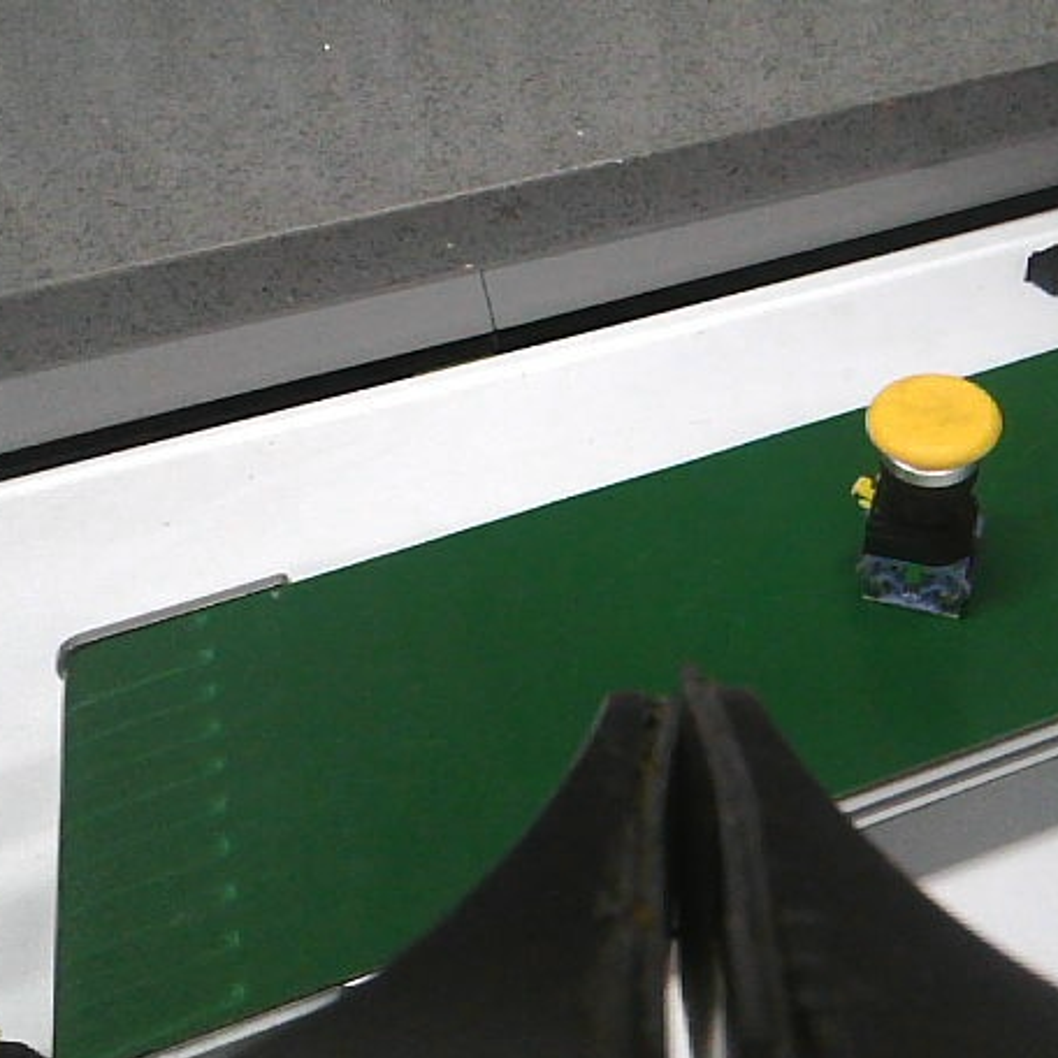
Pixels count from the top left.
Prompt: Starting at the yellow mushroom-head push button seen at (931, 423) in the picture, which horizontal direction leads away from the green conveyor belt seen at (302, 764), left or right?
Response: right

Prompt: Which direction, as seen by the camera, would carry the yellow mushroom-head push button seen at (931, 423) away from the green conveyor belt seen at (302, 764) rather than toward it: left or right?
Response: right

